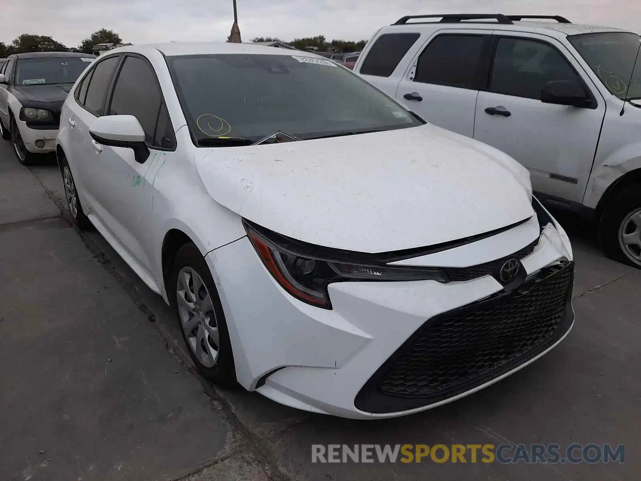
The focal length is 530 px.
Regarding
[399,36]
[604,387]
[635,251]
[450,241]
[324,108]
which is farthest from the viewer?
[399,36]

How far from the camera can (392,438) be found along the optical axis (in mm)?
2314

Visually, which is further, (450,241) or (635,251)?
(635,251)

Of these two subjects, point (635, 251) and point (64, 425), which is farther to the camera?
point (635, 251)

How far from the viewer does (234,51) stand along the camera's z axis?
333cm

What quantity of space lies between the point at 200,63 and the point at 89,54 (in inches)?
301

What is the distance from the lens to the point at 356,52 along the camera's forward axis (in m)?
20.9

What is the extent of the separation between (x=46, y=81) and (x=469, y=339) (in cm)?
849

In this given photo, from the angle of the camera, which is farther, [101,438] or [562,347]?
[562,347]

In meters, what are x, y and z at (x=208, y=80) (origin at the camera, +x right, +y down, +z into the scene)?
(-0.64, -0.91, 2.98)

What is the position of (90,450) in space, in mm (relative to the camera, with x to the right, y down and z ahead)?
(-982, 898, 2248)

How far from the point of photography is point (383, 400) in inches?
79.3

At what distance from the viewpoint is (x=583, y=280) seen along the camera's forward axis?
382 centimetres

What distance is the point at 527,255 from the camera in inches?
89.4

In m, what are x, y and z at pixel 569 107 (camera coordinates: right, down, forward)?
(1.96, -1.05, 4.16)

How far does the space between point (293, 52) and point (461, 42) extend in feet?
7.20

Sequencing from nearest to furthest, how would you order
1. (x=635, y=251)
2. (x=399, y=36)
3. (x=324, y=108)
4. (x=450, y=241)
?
(x=450, y=241) < (x=324, y=108) < (x=635, y=251) < (x=399, y=36)

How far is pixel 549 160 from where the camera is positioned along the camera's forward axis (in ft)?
14.1

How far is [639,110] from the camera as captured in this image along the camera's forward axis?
382 cm

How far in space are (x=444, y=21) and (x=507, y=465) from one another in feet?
15.1

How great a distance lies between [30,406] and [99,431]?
441mm

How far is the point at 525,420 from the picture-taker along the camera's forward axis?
2.42m

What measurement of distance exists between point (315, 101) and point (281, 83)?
0.23 metres
